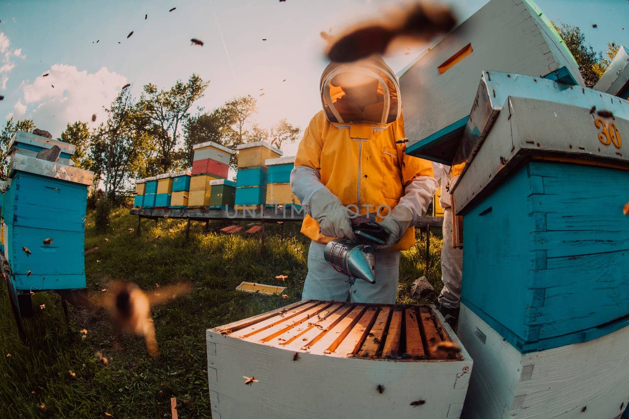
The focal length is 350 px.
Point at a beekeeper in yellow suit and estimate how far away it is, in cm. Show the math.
Location: (358, 177)
Edges: (357, 301), (362, 60)
Apparent size = √((362 − 357)² + (301 − 60)²) = 241 px
Actual size ≈ 115.0 cm
Distance from the camera = focal length × actual size / apparent size = 350 × 115.0 / 241 = 167.0 cm
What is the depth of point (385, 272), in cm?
169.2
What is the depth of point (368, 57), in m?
1.505
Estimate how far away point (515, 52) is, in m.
0.939
